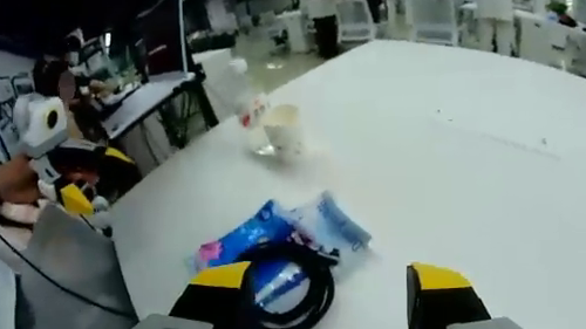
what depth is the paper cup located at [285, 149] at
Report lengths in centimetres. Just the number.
39.7

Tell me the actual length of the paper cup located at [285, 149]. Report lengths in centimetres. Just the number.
9.4

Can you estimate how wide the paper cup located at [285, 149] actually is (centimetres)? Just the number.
5.5

